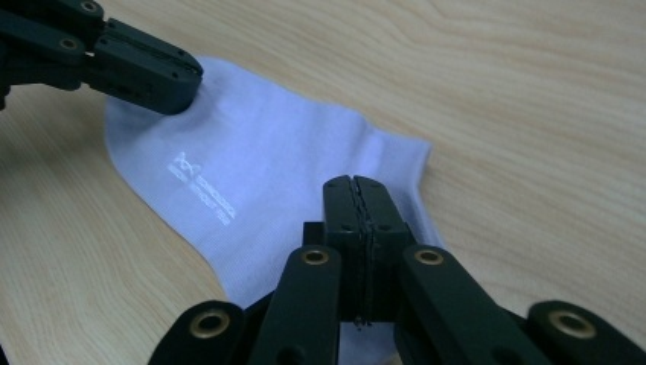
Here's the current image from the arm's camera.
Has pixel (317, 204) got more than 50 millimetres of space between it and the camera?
yes
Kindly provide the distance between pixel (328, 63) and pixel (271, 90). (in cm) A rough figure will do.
3
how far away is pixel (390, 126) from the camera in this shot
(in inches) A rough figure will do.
6
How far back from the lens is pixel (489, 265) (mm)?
113
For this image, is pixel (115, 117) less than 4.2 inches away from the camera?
no
